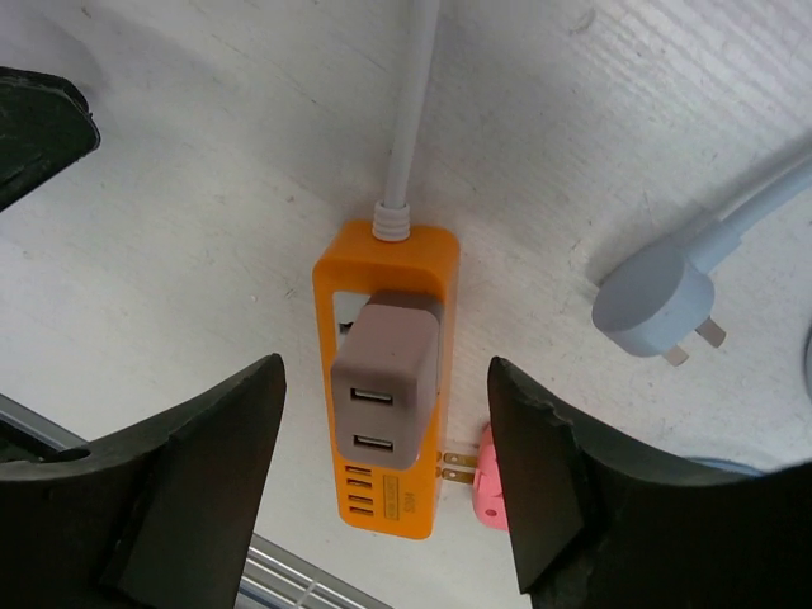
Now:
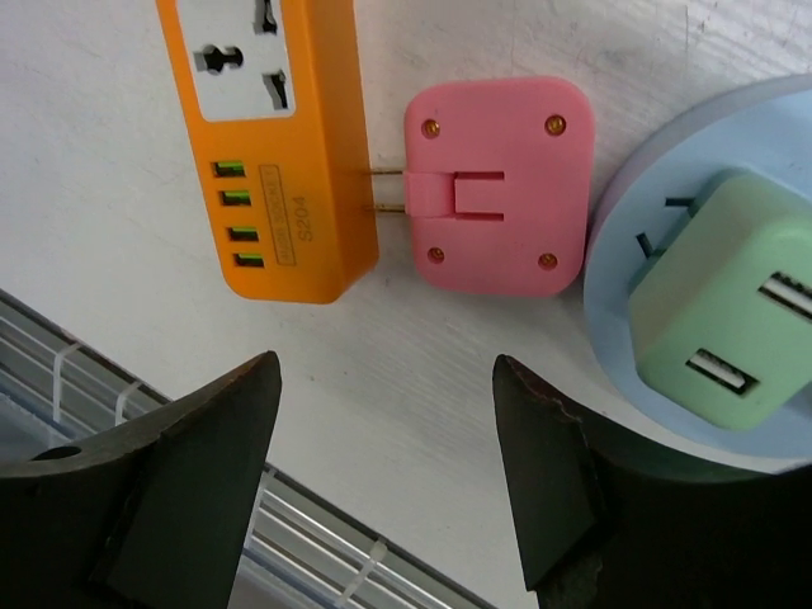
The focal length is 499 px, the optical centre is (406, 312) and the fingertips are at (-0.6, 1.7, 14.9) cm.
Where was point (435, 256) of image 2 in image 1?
[490, 513]
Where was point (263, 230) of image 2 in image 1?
[377, 501]
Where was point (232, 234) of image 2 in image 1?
[352, 497]
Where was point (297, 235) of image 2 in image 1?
[403, 508]
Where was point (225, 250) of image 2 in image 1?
[344, 503]
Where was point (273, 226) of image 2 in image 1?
[386, 501]
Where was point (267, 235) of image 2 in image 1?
[380, 504]
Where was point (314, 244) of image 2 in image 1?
[415, 514]
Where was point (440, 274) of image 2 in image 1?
[492, 522]
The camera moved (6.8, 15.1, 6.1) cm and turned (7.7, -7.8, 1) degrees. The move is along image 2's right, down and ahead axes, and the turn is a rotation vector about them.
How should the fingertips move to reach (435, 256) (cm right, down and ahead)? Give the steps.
In image 1: (490, 513)
Lens distortion: small
With the camera's turn undone = (490, 513) rotated by (-7.7, 7.8, -1) degrees = (575, 603)
Disparity in y = 603 − 256 = 347 px
Pixels from centre = 603 − 312 = 291 px
Depth = (focal length × move down − pixels from centre × move ahead) / disparity = (499 × 15.1 − 291 × 6.1) / 347 = (7534.9 − 1775.1) / 347 = 5759.8 / 347 = 16.6 cm
Right of the camera = (x − centre x) × depth / focal length = (435 − 406) × 16.6 / 499 = 1.0 cm
Down from the camera = (y − centre y) × depth / focal length = (256 − 312) × 16.6 / 499 = -1.9 cm
From the fingertips = (right, down, depth) − fingertips = (1.0, -1.9, 16.6) − (-0.6, 1.7, 14.9) = (1.6, -3.6, 1.7) cm
Between the fingers? no
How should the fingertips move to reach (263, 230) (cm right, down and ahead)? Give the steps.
In image 1: (377, 501)
Lens distortion: small
With the camera's turn undone = (377, 501) rotated by (-7.7, 7.8, -1) degrees = (450, 583)
Disparity in y = 583 − 230 = 353 px
Pixels from centre = 583 − 312 = 271 px
Depth = (focal length × move down − pixels from centre × move ahead) / disparity = (499 × 15.1 − 271 × 6.1) / 353 = (7534.9 − 1653.1) / 353 = 5881.8 / 353 = 16.7 cm
Right of the camera = (x − centre x) × depth / focal length = (263 − 406) × 16.7 / 499 = -4.8 cm
Down from the camera = (y − centre y) × depth / focal length = (230 − 312) × 16.7 / 499 = -2.7 cm
From the fingertips = (right, down, depth) − fingertips = (-4.8, -2.7, 16.7) − (-0.6, 1.7, 14.9) = (-4.2, -4.4, 1.8) cm
Between the fingers? no
